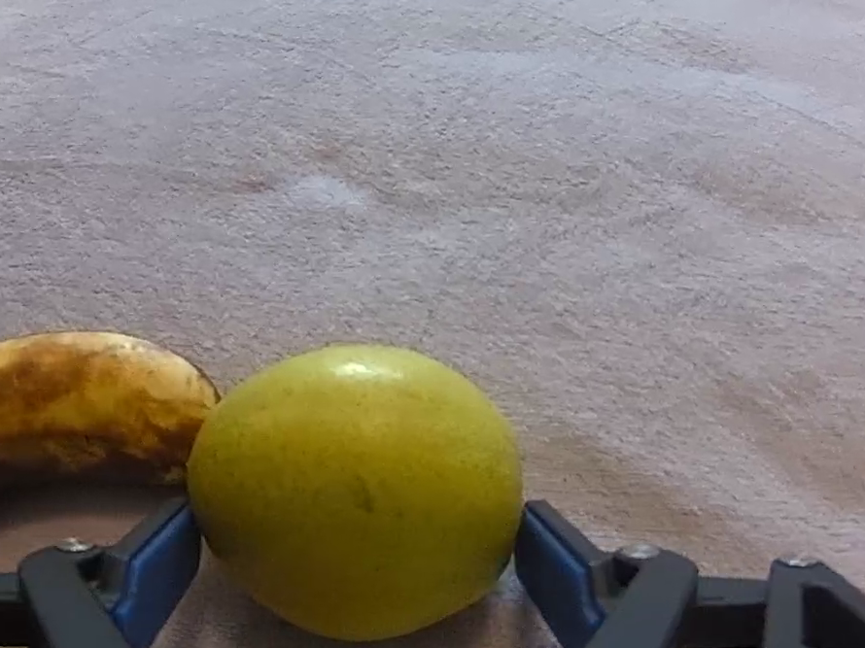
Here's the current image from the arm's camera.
**Question:** Camera stays still; the banana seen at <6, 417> moves. Right or left to be horizontally centred?
**Answer:** Right.

**Question:** What horizontal direction, left or right, takes the banana to the yellow fruit seen at <357, 478> in this picture?
**Answer:** Right.

**Question:** Quick check: is the yellow fruit seen at <357, 478> less than 8 cm wide? Yes or no?
**Answer:** Yes.

